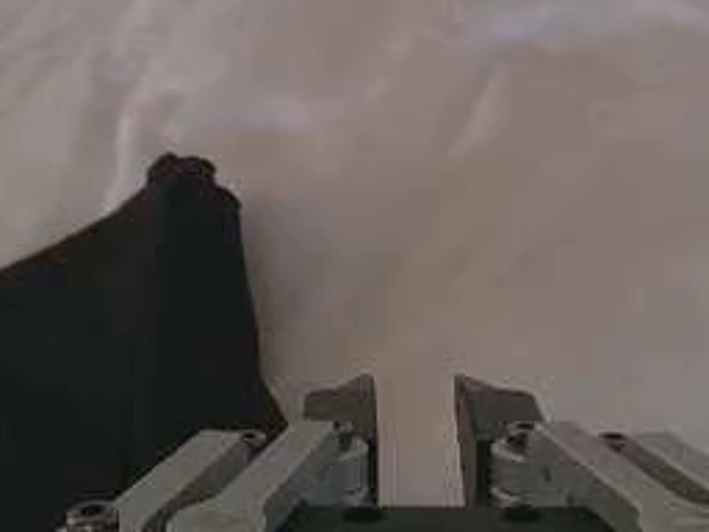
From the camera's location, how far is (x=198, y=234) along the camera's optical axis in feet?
1.09

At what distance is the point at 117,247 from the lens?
34.8 centimetres

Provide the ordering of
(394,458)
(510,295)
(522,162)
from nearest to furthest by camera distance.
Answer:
(394,458) → (510,295) → (522,162)

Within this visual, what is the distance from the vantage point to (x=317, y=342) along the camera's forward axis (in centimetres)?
31.1

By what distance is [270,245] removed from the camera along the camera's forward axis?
0.35 metres

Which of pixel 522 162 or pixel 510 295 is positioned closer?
pixel 510 295

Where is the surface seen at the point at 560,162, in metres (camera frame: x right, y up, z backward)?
(0.063, 0.032, -0.329)

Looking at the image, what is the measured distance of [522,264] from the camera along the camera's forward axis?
0.993 feet

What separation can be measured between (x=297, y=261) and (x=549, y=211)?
0.08 m

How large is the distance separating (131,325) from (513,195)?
119 mm

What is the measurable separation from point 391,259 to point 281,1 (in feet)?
0.58

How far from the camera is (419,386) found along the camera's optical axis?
28.3 centimetres

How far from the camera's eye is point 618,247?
293mm

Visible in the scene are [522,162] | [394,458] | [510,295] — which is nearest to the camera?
[394,458]

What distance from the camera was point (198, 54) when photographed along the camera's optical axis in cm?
44.9

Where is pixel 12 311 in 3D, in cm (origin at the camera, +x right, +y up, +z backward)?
(-10.7, -1.4, -34.3)

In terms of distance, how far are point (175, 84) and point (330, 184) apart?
114 mm

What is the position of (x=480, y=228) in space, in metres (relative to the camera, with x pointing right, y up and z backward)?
(0.037, 0.011, -0.320)

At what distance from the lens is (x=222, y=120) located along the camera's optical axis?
0.41 meters

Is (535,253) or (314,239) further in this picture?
(314,239)

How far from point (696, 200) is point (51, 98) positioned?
30.2cm

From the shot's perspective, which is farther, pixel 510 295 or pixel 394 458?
pixel 510 295

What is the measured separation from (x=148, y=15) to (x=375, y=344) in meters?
0.27
